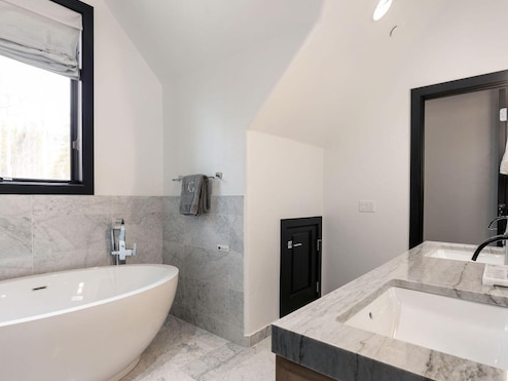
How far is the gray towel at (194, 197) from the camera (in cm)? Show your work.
Edges: (194, 174), (194, 215)
Physical span ≈ 35.1 cm
Span in the image = 215 - 174 = 41 px
Focal length ≈ 290 px
Depth = focal length * physical span / span in the image = 290 * 35.1 / 41 = 248.3 cm
